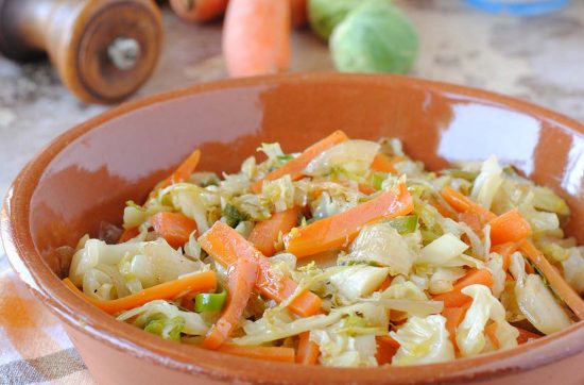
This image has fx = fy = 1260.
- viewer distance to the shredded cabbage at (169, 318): 45 cm
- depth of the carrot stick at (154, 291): 46 cm
